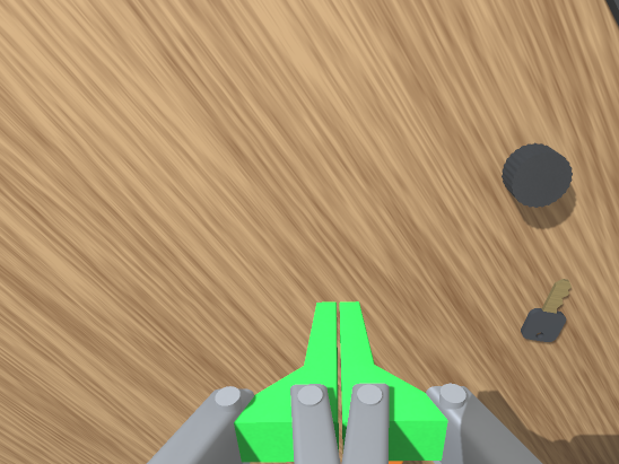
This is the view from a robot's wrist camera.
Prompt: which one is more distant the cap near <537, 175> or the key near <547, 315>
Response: the key

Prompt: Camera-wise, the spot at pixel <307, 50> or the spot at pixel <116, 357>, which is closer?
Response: the spot at pixel <307, 50>

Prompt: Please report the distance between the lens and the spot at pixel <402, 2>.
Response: 6.4 inches

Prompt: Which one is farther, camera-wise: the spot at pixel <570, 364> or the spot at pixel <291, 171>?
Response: the spot at pixel <570, 364>

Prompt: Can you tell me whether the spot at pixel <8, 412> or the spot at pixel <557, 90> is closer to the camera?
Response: the spot at pixel <557, 90>

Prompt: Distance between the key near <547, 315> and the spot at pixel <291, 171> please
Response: 6.0 inches

